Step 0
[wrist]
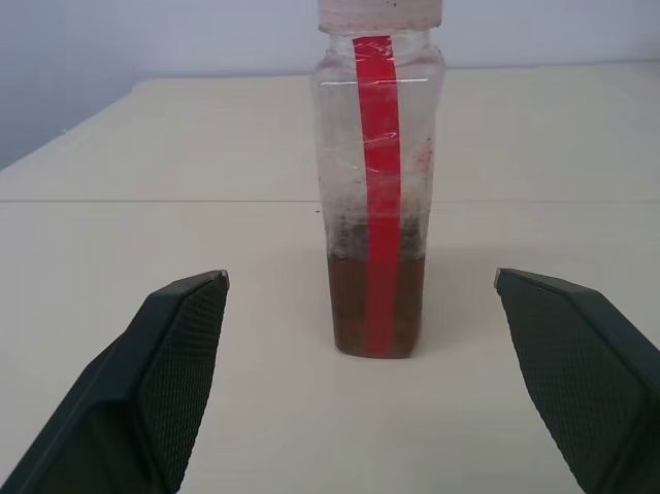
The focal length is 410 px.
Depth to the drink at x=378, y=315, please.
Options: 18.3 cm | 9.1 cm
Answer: 18.3 cm
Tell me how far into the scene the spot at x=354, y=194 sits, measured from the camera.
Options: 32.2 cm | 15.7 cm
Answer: 15.7 cm
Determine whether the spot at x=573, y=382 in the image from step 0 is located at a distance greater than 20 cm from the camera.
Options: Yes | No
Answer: No
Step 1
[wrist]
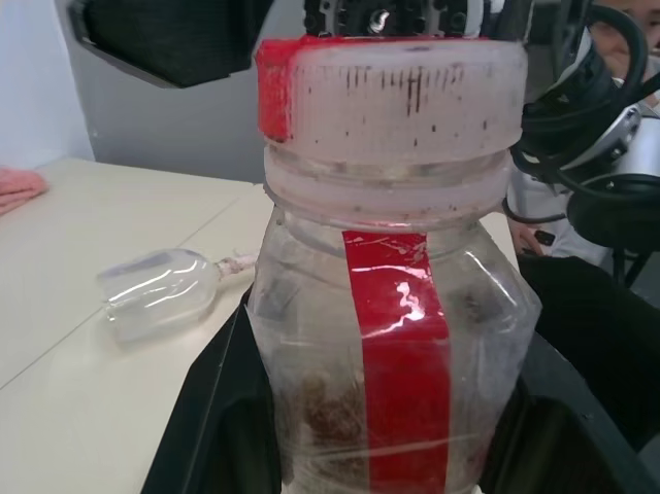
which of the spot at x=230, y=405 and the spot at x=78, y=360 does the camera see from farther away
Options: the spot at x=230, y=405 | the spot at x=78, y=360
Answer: the spot at x=78, y=360
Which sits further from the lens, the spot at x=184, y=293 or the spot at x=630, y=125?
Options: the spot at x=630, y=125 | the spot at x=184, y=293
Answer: the spot at x=184, y=293
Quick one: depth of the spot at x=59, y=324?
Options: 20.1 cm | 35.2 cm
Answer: 35.2 cm
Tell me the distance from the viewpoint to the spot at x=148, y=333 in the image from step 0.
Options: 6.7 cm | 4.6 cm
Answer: 6.7 cm
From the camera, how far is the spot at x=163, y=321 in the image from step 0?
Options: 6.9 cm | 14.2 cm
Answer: 6.9 cm
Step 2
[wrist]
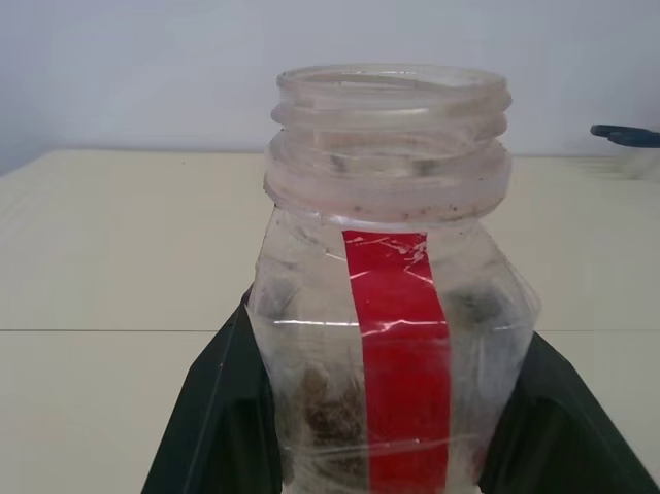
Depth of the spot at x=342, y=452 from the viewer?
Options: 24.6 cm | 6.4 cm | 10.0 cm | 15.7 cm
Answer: 6.4 cm
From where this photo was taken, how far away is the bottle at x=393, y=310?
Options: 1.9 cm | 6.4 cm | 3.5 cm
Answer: 6.4 cm
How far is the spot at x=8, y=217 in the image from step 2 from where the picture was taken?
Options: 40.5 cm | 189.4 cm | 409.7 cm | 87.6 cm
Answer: 40.5 cm
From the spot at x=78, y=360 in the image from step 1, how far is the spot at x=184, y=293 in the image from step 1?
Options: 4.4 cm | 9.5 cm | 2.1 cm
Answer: 9.5 cm
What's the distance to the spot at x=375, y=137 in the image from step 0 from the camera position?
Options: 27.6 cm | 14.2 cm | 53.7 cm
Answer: 14.2 cm
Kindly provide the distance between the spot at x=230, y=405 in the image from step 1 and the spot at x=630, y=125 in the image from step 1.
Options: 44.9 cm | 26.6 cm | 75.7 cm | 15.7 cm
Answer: 26.6 cm
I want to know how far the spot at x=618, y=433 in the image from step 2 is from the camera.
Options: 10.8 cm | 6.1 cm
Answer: 6.1 cm
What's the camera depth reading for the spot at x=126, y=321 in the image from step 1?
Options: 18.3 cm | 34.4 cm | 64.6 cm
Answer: 34.4 cm
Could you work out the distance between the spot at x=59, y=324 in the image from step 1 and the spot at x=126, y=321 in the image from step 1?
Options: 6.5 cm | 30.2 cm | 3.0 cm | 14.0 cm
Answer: 6.5 cm
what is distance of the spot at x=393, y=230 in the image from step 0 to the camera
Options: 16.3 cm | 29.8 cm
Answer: 16.3 cm
